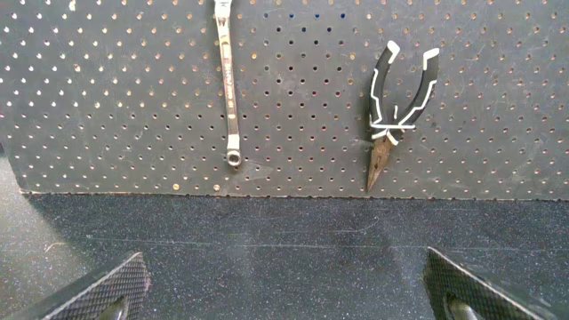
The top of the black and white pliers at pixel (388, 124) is 18 centimeters above the work surface.
